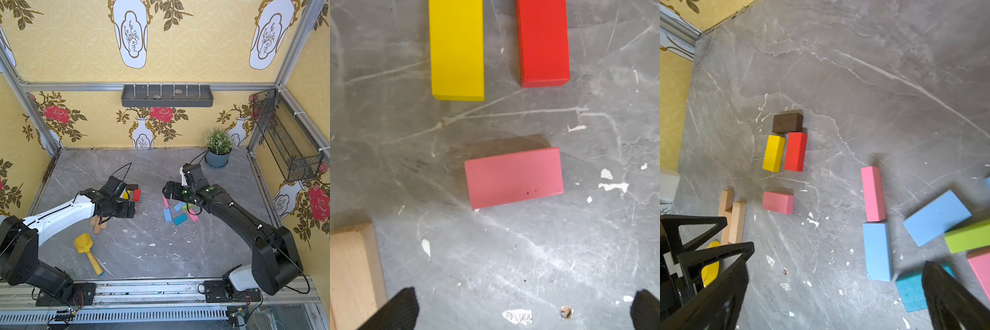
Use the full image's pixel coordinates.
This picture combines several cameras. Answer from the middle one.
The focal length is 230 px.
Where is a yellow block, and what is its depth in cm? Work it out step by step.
Pixel: (456, 38)
Edges: (429, 40), (483, 39)
Size in the image = sqrt((483 - 429)^2 + (40 - 39)^2) = 54 px
Real size: about 3.0 cm
Depth = focal length * real size / size in the image = 230 * 3.0 / 54 = 12.8 cm
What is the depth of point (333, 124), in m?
0.140
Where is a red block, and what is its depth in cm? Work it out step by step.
Pixel: (542, 29)
Edges: (517, 30), (567, 28)
Size in the image = sqrt((567 - 517)^2 + (30 - 28)^2) = 50 px
Real size: about 3.1 cm
Depth = focal length * real size / size in the image = 230 * 3.1 / 50 = 14.3 cm
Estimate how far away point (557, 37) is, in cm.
14.1
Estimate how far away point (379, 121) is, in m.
0.144
